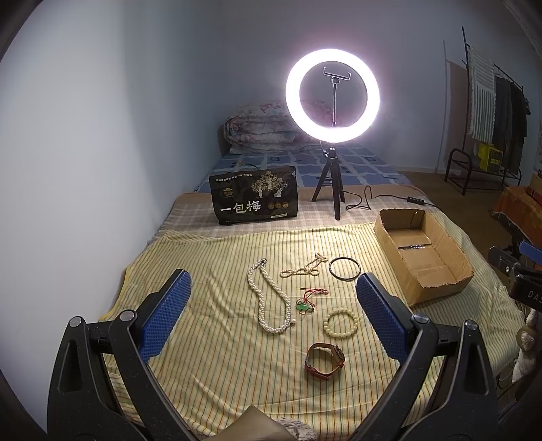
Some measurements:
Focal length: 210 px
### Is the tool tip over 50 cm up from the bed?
no

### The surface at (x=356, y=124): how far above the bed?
26 cm

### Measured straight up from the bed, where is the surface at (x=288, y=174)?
12 cm

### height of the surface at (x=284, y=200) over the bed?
5 cm

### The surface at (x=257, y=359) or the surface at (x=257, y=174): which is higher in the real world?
the surface at (x=257, y=174)

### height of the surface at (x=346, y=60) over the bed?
44 cm

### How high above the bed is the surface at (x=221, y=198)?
8 cm

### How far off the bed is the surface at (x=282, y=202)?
5 cm

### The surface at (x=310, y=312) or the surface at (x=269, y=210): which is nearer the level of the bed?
the surface at (x=310, y=312)

